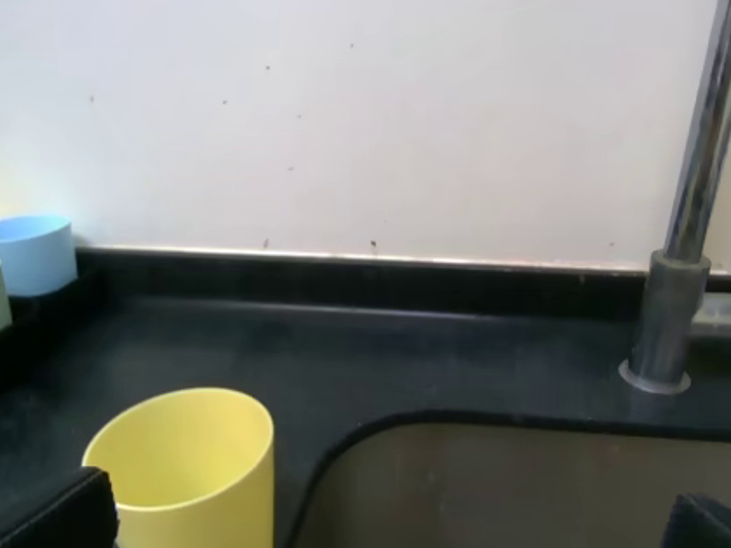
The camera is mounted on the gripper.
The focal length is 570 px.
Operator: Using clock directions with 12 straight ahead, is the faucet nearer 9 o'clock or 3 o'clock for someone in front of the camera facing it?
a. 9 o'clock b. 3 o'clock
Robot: a
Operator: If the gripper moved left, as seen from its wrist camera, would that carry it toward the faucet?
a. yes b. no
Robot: b
